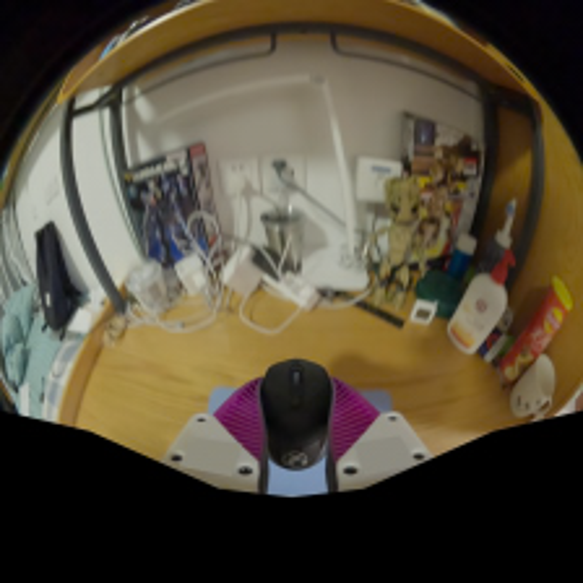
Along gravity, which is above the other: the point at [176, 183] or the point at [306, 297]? It's the point at [176, 183].
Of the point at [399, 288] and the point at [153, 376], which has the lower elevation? The point at [153, 376] is lower.
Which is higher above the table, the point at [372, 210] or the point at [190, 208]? The point at [190, 208] is higher.
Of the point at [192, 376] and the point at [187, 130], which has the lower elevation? The point at [192, 376] is lower.
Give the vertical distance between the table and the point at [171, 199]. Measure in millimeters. It's 202 mm up.
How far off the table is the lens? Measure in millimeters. It's 313 mm up.
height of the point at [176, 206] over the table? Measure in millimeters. Its height is 185 mm.
